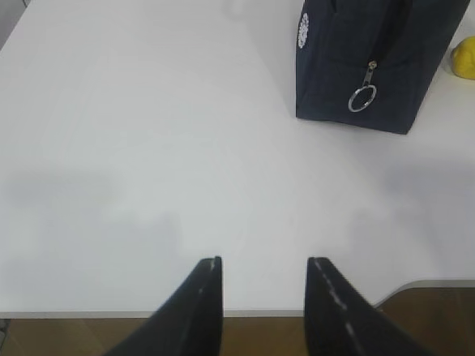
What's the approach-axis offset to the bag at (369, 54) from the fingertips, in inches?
7.0 in.
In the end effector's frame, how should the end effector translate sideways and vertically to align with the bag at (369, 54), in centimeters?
Right: 7.0 cm / up: 5.9 cm.
